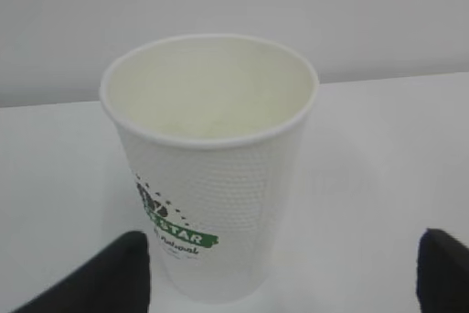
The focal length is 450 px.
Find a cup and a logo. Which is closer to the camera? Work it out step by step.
Cup: pixel (212, 178), depth ≈ 16.2 cm
Logo: pixel (166, 225), depth ≈ 19.1 cm
Depths: 16.2 < 19.1
Answer: cup
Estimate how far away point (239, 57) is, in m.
0.219
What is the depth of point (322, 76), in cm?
44.3
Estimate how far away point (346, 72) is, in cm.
44.6
